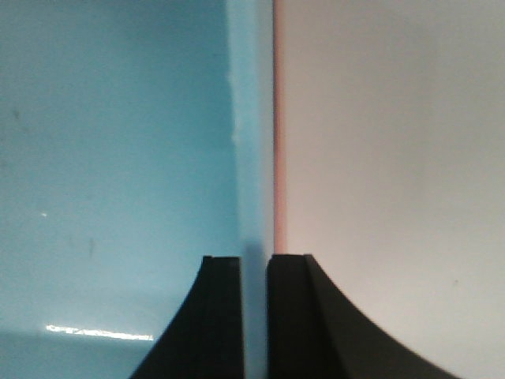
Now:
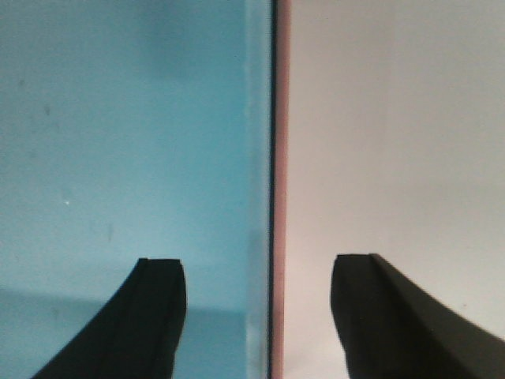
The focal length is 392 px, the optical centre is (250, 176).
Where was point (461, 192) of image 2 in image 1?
[443, 177]
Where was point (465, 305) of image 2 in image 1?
[454, 280]
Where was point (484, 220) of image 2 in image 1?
[465, 202]
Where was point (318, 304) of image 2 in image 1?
hidden
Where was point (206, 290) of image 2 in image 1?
hidden
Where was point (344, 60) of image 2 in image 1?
[337, 67]
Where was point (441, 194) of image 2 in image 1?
[426, 180]
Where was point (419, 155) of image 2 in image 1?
[405, 146]
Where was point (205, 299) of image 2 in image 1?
hidden
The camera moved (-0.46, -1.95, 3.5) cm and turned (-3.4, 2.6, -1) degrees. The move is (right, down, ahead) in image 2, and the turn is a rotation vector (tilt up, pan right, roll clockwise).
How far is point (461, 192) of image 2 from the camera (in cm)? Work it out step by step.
In image 1: (443, 177)
Lens distortion: small
Without the rotation = (443, 177) rotated by (3.4, -2.6, 1) degrees = (422, 157)
Shift in x = 422 − 461 = -39 px
Pixels from centre = 422 − 250 = 172 px
Depth = (focal length × move right − pixels from centre × move ahead) ÷ shift = (392 × (-0.46) − 172 × 3.5) ÷ (-39) = (-180.32 − 602) ÷ (-39) = -782.32 ÷ (-39) = 20.1 cm
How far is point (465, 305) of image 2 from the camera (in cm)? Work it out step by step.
In image 1: (454, 280)
Lens distortion: small
Without the rotation = (454, 280) rotated by (3.4, -2.6, 1) degrees = (428, 257)
Shift in y = 257 − 305 = -48 px
Pixels from centre = 257 − 176 = 81 px
Depth = (focal length × move down − pixels from centre × move ahead) ÷ shift = (392 × (-1.95) − 81 × 3.5) ÷ (-48) = (-764.4 − 283.5) ÷ (-48) = -1047.9 ÷ (-48) = 21.8 cm
